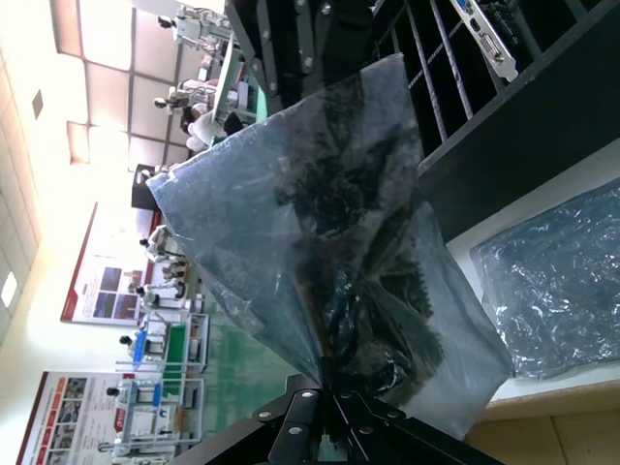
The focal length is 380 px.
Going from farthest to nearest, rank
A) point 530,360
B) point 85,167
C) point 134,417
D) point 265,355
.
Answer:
point 85,167
point 134,417
point 265,355
point 530,360

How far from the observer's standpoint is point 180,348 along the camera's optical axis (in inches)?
240.19

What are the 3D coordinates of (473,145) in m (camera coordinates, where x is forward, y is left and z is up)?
(0.394, -0.173, 0.088)

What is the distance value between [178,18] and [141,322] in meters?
4.727

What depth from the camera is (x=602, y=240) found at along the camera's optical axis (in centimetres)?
36.2

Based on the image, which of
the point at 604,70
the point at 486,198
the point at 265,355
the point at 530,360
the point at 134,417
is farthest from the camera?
the point at 134,417

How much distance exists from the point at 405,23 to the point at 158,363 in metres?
6.411

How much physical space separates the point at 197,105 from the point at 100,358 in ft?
15.063

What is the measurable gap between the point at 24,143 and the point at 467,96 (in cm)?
723.4

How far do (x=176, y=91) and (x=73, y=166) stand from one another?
366.3 cm

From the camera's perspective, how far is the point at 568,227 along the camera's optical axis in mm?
395

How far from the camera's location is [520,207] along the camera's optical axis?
0.457 metres

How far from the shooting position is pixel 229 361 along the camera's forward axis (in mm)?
4804

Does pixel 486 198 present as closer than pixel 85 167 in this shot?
Yes

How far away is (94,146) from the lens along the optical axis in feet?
25.134

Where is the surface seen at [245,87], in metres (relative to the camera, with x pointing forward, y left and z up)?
(5.950, 0.969, 2.244)

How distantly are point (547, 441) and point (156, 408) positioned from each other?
6511 mm

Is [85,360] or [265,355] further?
[85,360]

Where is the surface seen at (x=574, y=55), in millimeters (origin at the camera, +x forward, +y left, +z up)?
(303, -216, 141)

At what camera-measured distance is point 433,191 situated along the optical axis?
46.3 cm

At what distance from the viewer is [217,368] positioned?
5283 millimetres

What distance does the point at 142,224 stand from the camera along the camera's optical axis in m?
7.663

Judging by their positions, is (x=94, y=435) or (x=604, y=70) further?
(x=94, y=435)
